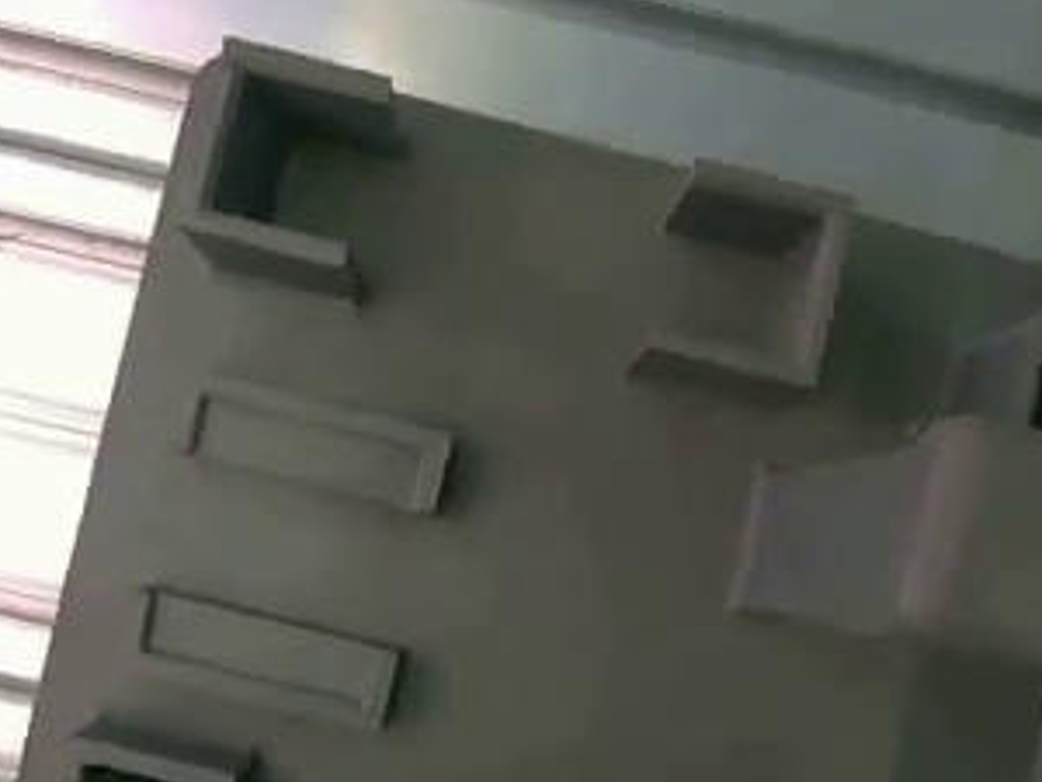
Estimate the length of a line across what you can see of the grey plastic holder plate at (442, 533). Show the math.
Real size ~ 21.6 cm
Opposite edges: (87, 499), (1037, 737)
Size in the image = sqrt((1037 - 87)**2 + (737 - 499)**2) = 979 px
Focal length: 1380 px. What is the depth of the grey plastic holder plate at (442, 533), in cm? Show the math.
Depth = focal length * real size / size in the image = 1380 * 21.6 / 979 = 30.4 cm
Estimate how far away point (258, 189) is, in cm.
28.9
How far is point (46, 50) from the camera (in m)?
0.306
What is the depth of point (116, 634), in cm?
29.7
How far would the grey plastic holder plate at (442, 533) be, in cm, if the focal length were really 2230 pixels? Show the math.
Depth = focal length * real size / size in the image = 2230 * 21.6 / 979 = 49.2 cm
